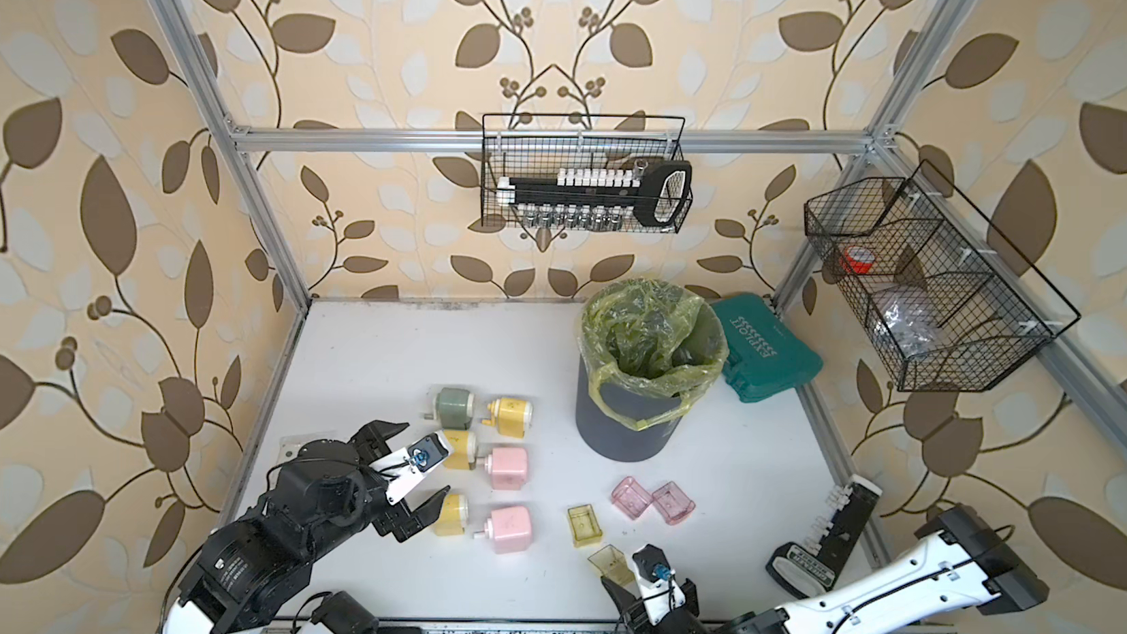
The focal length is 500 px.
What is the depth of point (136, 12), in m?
0.750
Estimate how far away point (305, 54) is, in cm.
83.7
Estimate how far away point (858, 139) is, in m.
0.925
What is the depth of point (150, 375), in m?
0.756
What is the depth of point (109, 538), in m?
0.680
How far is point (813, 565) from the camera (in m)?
0.827
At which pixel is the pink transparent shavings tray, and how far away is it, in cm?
(628, 494), 91.4 cm
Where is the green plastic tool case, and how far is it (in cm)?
(768, 356), 105.6 cm
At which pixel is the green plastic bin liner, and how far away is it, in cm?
(648, 346), 90.5 cm
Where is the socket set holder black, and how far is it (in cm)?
(653, 194), 84.8 cm
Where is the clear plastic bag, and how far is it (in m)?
(908, 318), 0.737 m
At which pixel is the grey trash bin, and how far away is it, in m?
(617, 439), 0.981 m
